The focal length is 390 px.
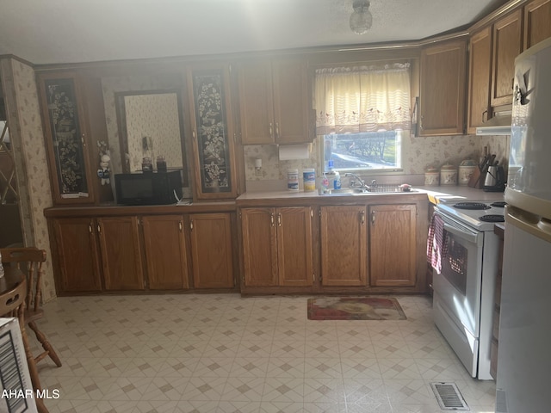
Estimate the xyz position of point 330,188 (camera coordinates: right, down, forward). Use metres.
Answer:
(0.55, -0.19, 3.94)

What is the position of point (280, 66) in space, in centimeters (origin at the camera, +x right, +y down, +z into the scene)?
(4, -127, 358)

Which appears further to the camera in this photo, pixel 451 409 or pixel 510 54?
pixel 510 54

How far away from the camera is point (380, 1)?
97.1 inches

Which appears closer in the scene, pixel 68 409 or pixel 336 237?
pixel 68 409

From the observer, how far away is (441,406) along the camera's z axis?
208 centimetres

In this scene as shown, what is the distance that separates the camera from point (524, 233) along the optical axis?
1277mm

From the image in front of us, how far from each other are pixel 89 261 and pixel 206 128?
1.71 metres

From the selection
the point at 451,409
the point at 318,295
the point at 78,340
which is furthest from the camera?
the point at 318,295

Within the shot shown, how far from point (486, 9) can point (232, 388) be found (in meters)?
3.03

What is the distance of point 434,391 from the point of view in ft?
7.24

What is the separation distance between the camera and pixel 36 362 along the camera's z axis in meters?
2.41

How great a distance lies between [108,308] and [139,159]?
4.94 ft

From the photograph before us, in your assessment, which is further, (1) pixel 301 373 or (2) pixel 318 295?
(2) pixel 318 295

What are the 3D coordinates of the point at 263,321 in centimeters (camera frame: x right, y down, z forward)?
(-9, 93, 317)

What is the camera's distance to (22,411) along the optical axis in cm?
120

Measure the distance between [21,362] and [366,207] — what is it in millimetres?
2762

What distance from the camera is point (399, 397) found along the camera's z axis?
2.16 metres

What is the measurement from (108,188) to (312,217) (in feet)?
7.13

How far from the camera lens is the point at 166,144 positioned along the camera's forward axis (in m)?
4.02

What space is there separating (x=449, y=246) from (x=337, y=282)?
1.23m

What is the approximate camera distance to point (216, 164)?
3787mm

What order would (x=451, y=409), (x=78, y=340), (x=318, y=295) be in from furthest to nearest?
(x=318, y=295)
(x=78, y=340)
(x=451, y=409)
